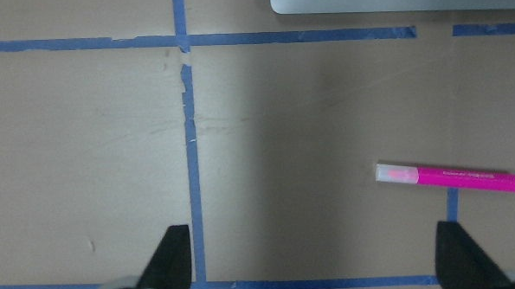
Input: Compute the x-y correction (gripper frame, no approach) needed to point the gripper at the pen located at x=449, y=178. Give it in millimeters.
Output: right by 140 millimeters, down by 47 millimeters
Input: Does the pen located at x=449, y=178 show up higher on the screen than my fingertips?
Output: yes
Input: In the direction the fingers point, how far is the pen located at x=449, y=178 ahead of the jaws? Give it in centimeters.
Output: 20.0 centimeters
